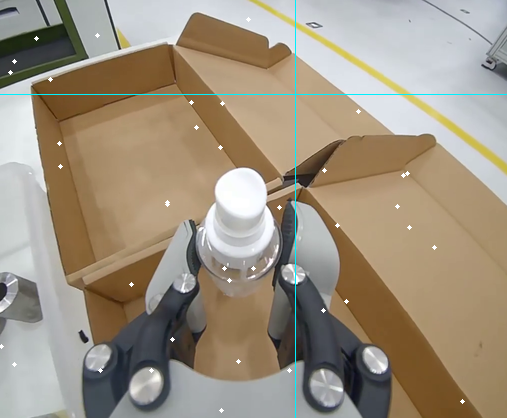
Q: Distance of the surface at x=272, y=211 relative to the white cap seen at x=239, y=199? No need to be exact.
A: 0.17 meters
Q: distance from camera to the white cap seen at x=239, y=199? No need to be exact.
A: 0.08 meters
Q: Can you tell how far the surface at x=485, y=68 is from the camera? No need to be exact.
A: 2.06 meters
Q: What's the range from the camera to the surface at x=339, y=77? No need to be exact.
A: 1.65 meters
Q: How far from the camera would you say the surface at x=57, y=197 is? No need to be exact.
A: 0.24 meters
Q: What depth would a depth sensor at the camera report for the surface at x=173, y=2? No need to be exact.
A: 2.20 meters
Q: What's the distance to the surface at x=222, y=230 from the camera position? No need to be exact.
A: 0.09 meters
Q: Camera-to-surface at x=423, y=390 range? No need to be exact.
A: 0.19 meters
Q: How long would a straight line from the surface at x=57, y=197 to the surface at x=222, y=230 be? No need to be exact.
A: 0.24 meters
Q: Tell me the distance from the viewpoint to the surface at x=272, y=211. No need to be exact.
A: 0.25 meters
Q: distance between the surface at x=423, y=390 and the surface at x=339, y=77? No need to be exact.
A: 1.85 meters
